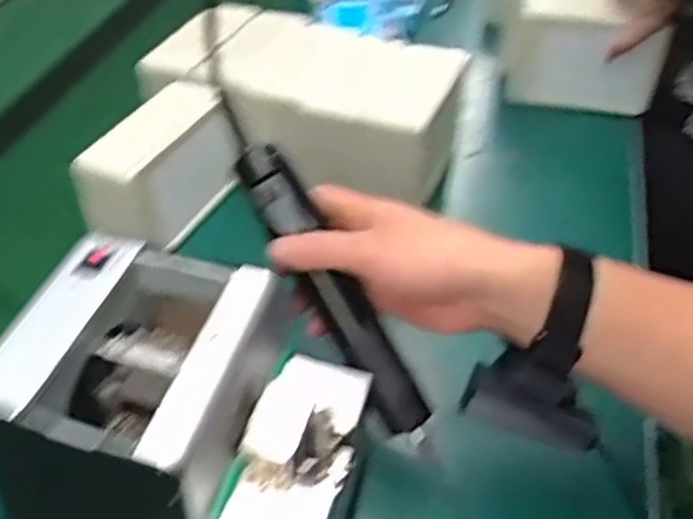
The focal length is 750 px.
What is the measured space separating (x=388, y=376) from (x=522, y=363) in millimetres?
84

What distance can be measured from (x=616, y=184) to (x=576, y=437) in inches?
14.25

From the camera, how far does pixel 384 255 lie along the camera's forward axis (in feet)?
1.41

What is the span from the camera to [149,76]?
656 millimetres

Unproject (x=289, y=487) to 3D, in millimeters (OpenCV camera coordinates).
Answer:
(-30, 118, 400)

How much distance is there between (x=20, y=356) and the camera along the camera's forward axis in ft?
1.19

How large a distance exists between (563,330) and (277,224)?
0.592 ft

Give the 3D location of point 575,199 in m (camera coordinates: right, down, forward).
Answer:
(0.214, -0.057, 0.726)

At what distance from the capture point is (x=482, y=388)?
42.6 centimetres

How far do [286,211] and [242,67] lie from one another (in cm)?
30.3

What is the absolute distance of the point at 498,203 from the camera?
748 millimetres

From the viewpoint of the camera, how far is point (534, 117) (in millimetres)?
763

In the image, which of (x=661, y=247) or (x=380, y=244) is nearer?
(x=380, y=244)

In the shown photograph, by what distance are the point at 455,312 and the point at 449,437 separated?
0.399ft

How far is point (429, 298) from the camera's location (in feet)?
1.42

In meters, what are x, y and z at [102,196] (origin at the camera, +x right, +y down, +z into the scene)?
(-0.186, -0.048, 0.561)

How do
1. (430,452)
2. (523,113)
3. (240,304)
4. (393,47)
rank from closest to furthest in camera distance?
(240,304), (430,452), (393,47), (523,113)

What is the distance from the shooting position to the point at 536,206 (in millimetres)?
735

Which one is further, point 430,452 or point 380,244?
point 430,452

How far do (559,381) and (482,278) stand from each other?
6.8 cm

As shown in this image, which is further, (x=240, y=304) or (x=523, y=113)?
(x=523, y=113)

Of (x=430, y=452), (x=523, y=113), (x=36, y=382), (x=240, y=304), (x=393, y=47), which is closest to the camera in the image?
(x=36, y=382)

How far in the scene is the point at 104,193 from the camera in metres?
0.56
